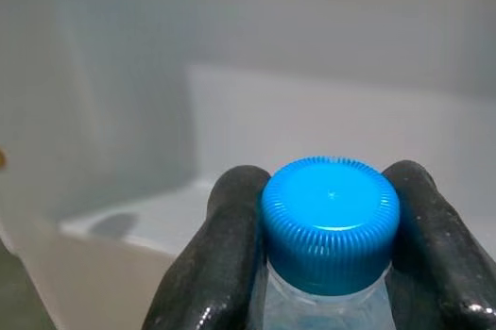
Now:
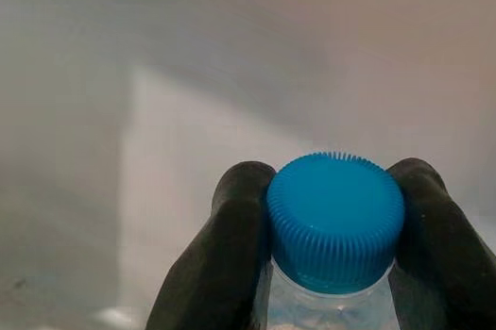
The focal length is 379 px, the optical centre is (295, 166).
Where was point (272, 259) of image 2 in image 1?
on the gripper
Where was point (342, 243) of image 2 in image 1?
moved
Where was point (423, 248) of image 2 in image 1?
on the gripper
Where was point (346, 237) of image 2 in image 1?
moved
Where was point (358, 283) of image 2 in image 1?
on the gripper
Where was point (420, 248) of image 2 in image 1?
on the gripper
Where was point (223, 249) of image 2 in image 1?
on the gripper
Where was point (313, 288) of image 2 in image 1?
on the gripper
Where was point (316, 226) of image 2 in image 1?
moved
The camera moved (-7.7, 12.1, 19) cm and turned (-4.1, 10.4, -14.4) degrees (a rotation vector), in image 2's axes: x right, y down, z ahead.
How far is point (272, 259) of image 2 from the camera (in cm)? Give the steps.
In image 1: it moves with the camera, so can't triangulate
Estimated depth ≈ 8.0 cm
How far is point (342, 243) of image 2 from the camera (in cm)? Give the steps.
In image 1: it moved, so can't triangulate
Estimated depth ≈ 7.1 cm
